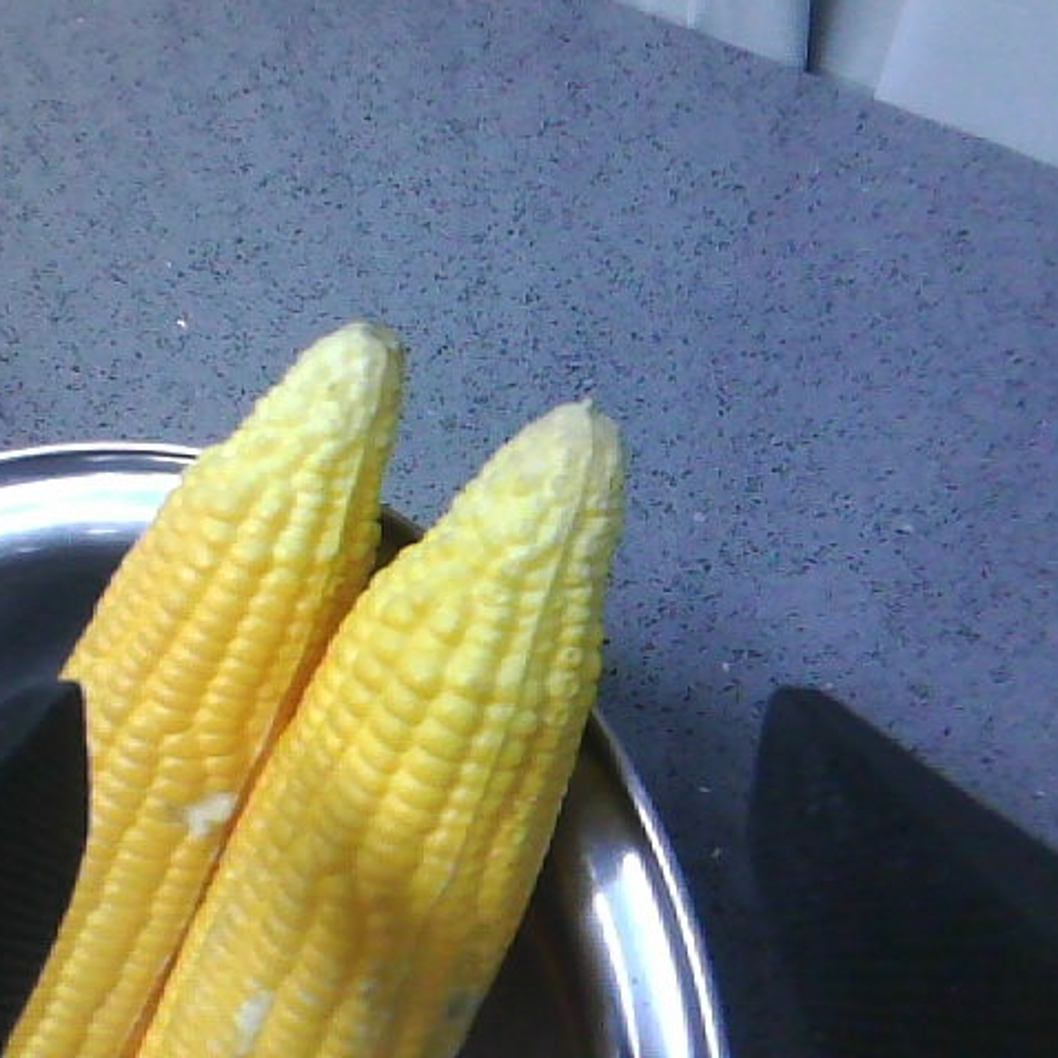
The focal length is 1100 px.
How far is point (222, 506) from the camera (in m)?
0.185
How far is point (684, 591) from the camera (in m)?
0.343
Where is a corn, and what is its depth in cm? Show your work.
Location: (353, 926)
Edges: (302, 703), (555, 816)
Apparent size = √((555 - 302)² + (816 - 703)²) = 277 px
Real size ≈ 4.3 cm
Distance = focal length × real size / apparent size = 1100 × 4.3 / 277 = 17.1 cm
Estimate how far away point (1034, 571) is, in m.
0.331
